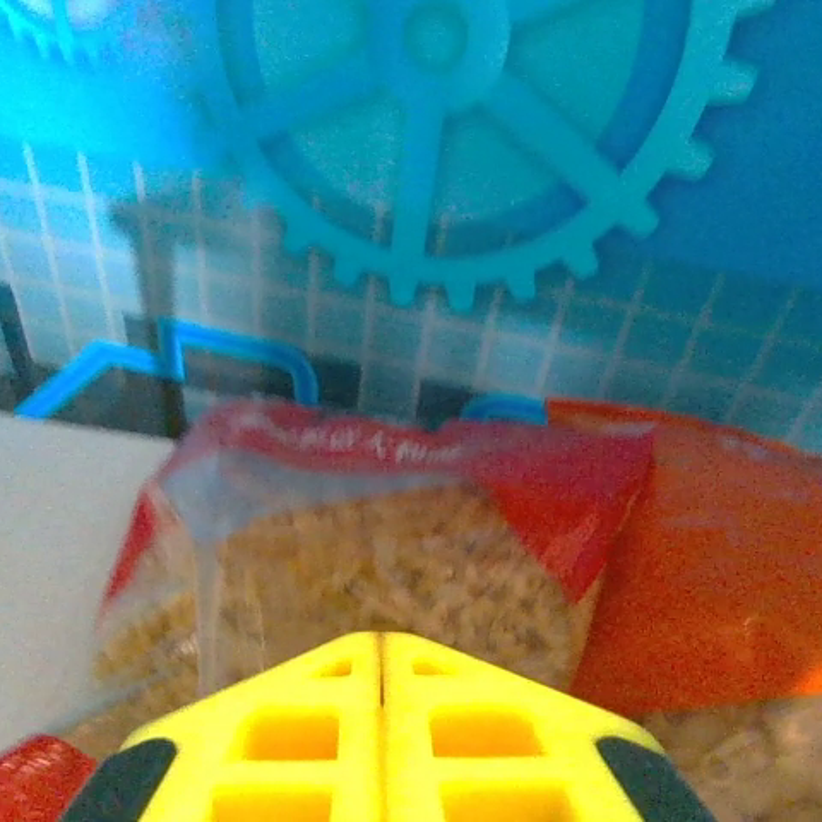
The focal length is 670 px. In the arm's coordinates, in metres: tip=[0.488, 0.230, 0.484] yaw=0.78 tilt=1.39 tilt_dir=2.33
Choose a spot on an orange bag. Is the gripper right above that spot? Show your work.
Orange bag: pixel (747, 531)
Going straight down, the gripper lands: below the image
Gap right in the image ≈ 0.111 m
Gap up in the image ≈ 0.080 m
Image right, in the arm's axes = (cos(yaw), sin(yaw)) = (cos(0.78), sin(0.78)) = (0.711, 0.703)
Image up, in the arm's axes = (-sin(yaw), cos(yaw)) = (-0.703, 0.711)
Move = gap right × image right + gap up × image up = 0.111 × (0.711, 0.703) + 0.080 × (-0.703, 0.711) = (0.023, 0.135) m
Target = tip + move = (0.488, 0.230) + (0.023, 0.135) = (0.511, 0.365) m
Distance to move = √(0.023² + 0.135²) = 0.137 m
Lined up (within 0.02 m)? 0.137 ≥ 0.02, so no
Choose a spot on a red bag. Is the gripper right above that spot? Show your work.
Red bag: pixel (389, 531)
Going straight down, the gripper lands: below the image
Gap right in the image ≈ 0.008 m
Gap up in the image ≈ 0.078 m
Image right, in the arm's axes = (cos(yaw), sin(yaw)) = (cos(0.78), sin(0.78)) = (0.711, 0.703)
Image up, in the arm's axes = (-sin(yaw), cos(yaw)) = (-0.703, 0.711)
Move = gap right × image right + gap up × image up = 0.008 × (0.711, 0.703) + 0.078 × (-0.703, 0.711) = (-0.049, 0.061) m
Target = tip + move = (0.488, 0.230) + (-0.049, 0.061) = (0.439, 0.291) m
Distance to move = √((-0.049)² + 0.061²) = 0.078 m
Lined up (within 0.02 m)? 0.078 ≥ 0.02, so no
